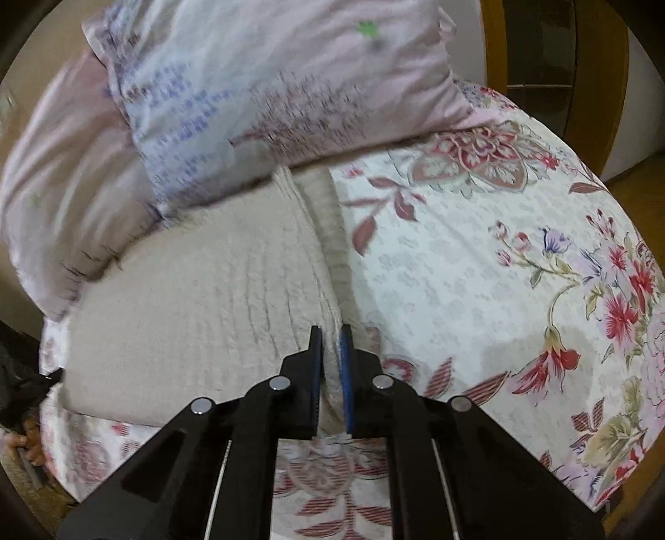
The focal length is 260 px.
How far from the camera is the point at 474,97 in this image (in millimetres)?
256

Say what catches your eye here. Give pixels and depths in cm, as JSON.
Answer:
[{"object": "bed", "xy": [478, 266], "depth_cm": 15.4}, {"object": "beige cloth", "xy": [199, 300], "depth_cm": 19.8}]

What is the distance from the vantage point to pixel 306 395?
0.249 ft

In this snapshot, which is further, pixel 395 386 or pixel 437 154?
pixel 437 154

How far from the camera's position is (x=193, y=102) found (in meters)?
0.185

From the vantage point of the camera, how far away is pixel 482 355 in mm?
124

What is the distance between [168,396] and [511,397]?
24.5 centimetres

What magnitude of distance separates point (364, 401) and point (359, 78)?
24.0 centimetres

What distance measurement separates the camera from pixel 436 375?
0.128m

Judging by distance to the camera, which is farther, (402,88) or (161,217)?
(161,217)

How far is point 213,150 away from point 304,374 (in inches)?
9.24

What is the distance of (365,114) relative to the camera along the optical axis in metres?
0.203

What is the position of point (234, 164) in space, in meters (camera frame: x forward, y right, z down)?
(0.232, -0.100, -0.110)

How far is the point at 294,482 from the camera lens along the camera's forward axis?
0.379 feet

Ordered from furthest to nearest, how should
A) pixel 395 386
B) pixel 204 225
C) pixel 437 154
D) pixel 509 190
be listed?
pixel 204 225 > pixel 437 154 > pixel 509 190 > pixel 395 386

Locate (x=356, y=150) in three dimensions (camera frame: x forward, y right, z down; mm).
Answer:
(253, 26, -130)

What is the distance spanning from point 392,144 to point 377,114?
0.049 meters

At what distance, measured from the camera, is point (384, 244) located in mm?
185
